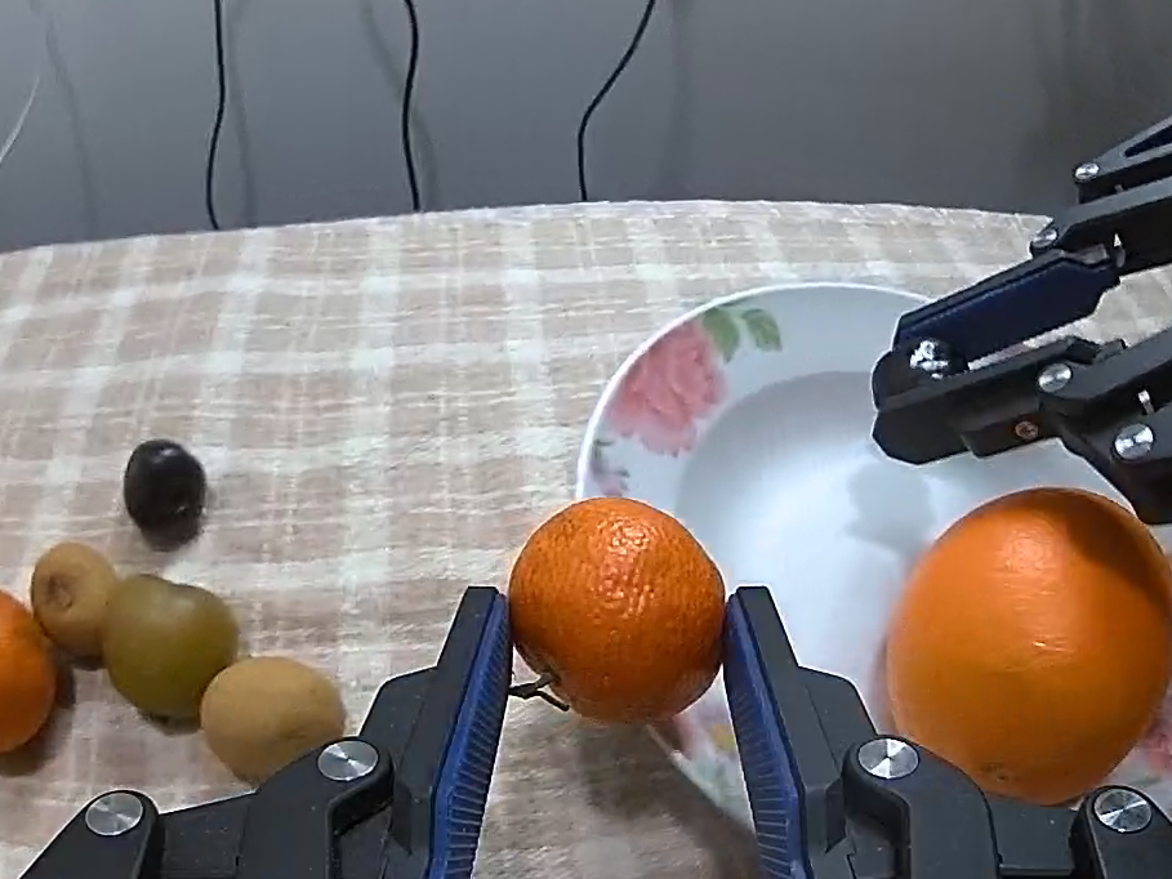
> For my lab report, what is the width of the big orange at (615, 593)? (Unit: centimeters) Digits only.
3.7
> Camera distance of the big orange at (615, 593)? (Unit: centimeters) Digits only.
11.6
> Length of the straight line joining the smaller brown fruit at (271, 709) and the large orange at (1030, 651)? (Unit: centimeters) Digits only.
14.6
